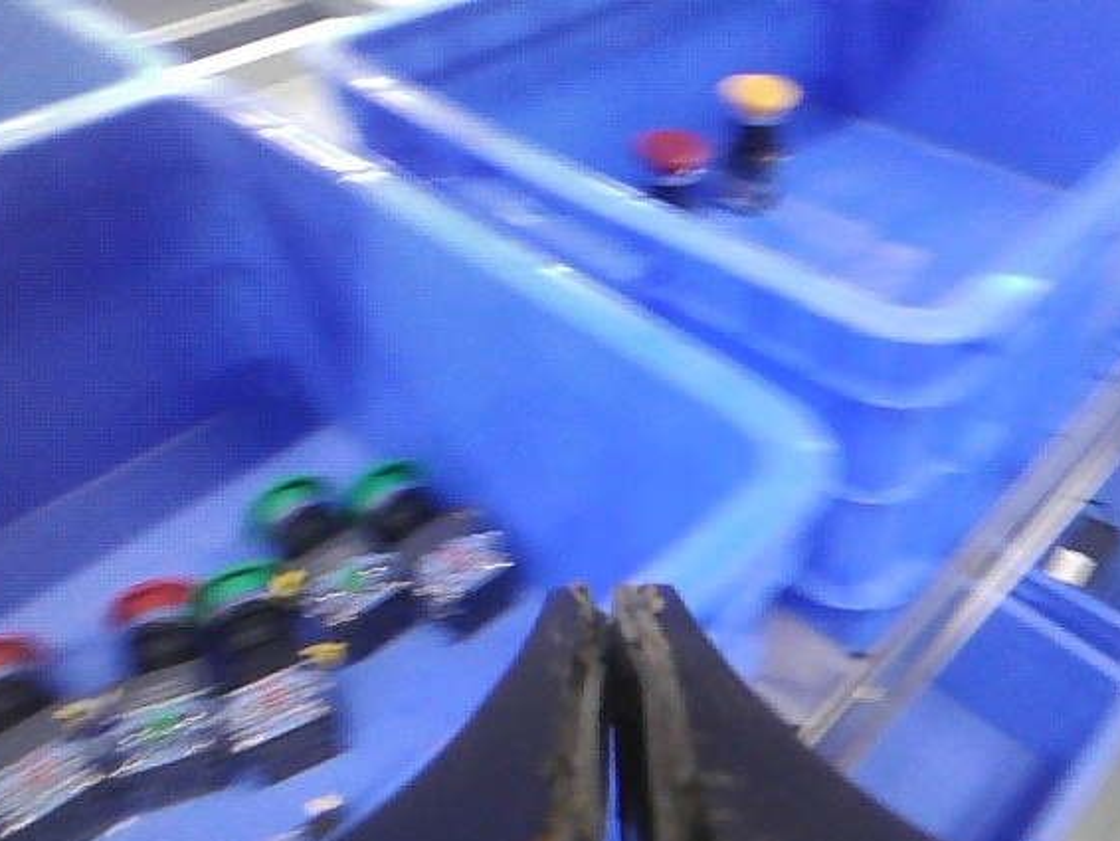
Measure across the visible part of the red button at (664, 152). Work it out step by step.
True size ≈ 4.0 cm
Edge pixels: (638, 152), (711, 152)
Size in pixels = 711 - 638 = 73 px
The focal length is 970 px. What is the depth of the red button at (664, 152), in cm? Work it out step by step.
Distance from the camera = focal length * true size / size in pixels = 970 * 4.0 / 73 = 53.2 cm
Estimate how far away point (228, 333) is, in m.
0.467
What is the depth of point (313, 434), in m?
0.481
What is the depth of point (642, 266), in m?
0.334
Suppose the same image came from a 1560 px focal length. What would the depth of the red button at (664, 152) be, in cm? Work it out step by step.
Distance from the camera = focal length * true size / size in pixels = 1560 * 4.0 / 73 = 85.5 cm
